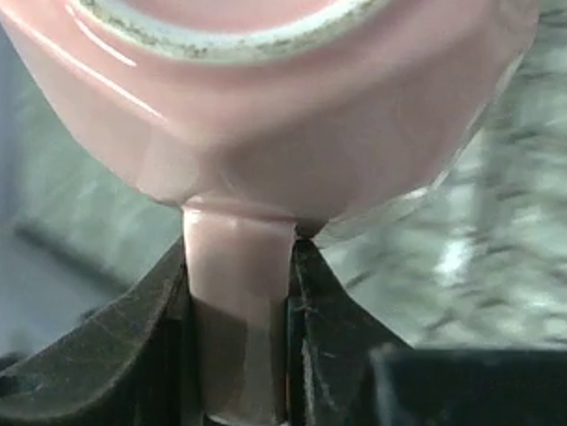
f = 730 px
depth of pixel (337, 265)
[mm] roughly 452 mm
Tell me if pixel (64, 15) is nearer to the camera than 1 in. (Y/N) N
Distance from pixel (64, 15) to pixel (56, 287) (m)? roughly 0.656 m
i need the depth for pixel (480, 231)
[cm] roughly 37.8 cm
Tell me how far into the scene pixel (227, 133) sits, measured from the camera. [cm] roughly 9.3 cm
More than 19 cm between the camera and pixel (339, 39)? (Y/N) N
